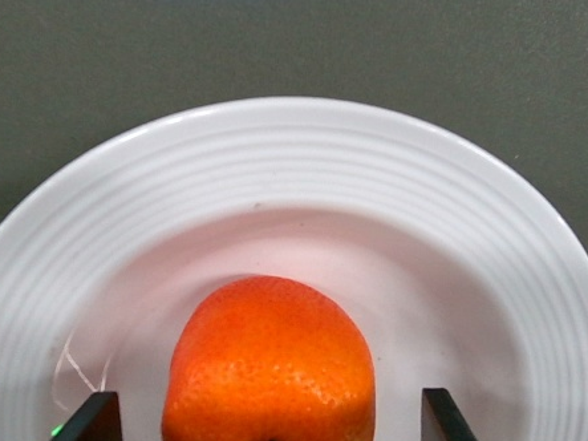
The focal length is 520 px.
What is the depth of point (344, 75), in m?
0.17
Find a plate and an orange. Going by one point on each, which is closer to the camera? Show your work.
Plate: at (470, 288), depth ≈ 16.5 cm
Orange: at (267, 429), depth ≈ 12.8 cm
Comparison: 12.8 < 16.5
Closer: orange
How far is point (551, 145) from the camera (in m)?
0.18
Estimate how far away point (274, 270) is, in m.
0.17
